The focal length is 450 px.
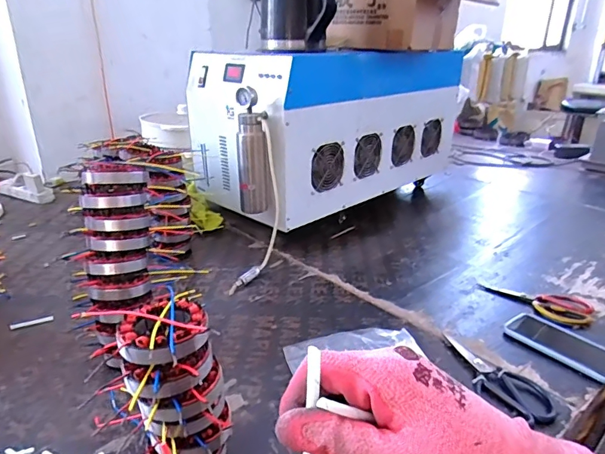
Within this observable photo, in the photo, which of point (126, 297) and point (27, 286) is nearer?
point (126, 297)

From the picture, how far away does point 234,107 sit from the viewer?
40.19 inches

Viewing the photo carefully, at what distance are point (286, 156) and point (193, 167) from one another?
343 mm

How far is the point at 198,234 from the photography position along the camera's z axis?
1.15m

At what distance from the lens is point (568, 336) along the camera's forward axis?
74.3 cm

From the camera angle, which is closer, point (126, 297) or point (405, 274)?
point (126, 297)

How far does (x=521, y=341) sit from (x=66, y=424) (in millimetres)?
678

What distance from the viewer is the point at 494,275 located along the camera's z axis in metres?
0.96

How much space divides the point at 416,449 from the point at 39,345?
2.281ft

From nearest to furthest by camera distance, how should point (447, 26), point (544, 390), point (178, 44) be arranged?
point (544, 390)
point (447, 26)
point (178, 44)

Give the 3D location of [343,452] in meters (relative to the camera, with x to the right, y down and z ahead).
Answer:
(0.019, 0.107, 0.212)

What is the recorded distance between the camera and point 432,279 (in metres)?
0.93

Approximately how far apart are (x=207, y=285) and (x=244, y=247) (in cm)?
16.5

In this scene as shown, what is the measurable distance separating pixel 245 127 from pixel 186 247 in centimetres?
30.9

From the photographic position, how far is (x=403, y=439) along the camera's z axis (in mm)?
207

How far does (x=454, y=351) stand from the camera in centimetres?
70.3

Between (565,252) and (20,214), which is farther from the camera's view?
(20,214)

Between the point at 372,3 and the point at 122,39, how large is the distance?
0.90 meters

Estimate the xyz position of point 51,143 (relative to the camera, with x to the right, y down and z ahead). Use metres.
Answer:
(-0.812, -0.269, 1.450)

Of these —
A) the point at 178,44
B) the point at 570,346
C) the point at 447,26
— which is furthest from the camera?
the point at 178,44

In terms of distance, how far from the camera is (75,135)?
58.19 inches

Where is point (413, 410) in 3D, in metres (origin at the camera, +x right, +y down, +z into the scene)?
(0.051, 0.085, 0.208)

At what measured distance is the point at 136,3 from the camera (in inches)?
59.24
